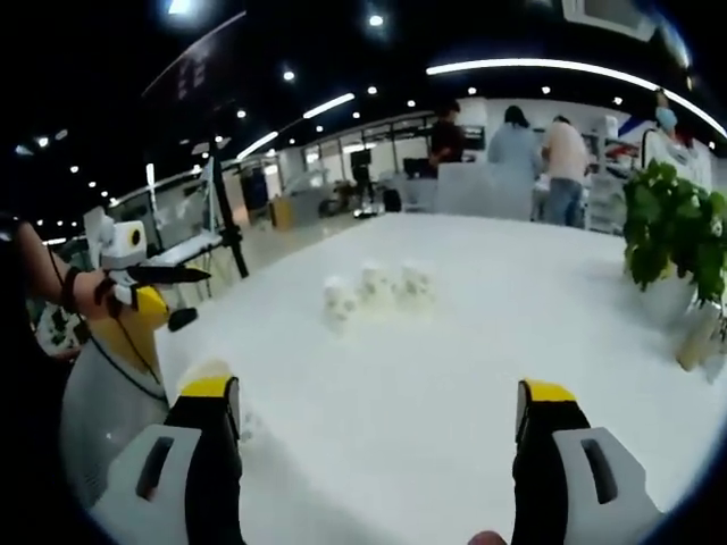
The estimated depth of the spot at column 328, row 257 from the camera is 0.8 m.
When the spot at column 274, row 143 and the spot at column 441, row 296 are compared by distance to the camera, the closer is the spot at column 441, row 296.
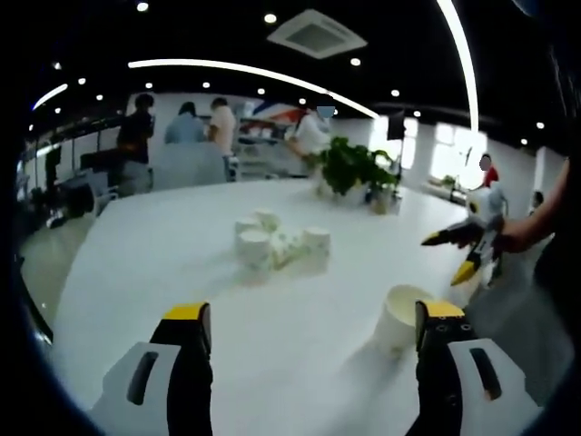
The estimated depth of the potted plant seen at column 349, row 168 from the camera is 0.8 m.
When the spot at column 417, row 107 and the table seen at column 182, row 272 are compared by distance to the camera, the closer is the table seen at column 182, row 272.
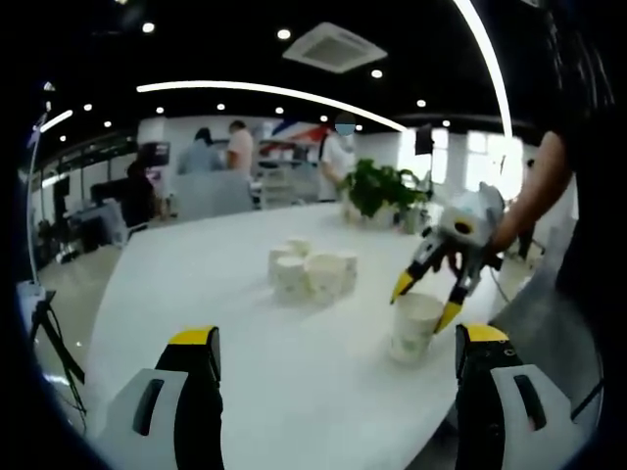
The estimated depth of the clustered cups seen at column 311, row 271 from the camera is 0.4 m.
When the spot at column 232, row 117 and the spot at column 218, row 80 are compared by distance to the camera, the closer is the spot at column 218, row 80.
